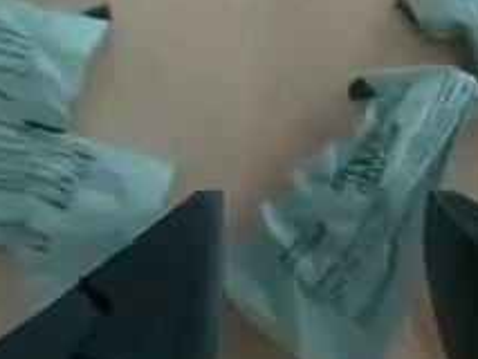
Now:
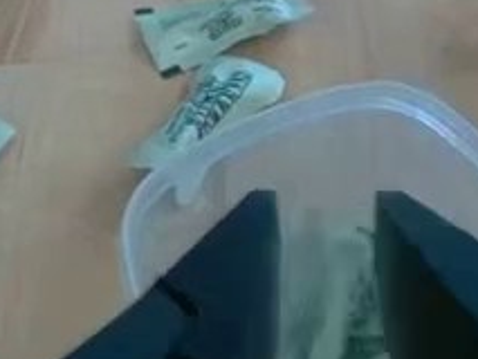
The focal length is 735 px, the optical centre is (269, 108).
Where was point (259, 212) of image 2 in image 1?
on the gripper
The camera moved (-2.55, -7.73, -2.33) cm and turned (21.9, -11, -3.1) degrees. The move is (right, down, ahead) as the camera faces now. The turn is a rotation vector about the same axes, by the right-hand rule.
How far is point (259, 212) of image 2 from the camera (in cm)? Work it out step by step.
Same point in image 1: it moves with the camera, so can't triangulate
Estimated depth ≈ 9.8 cm
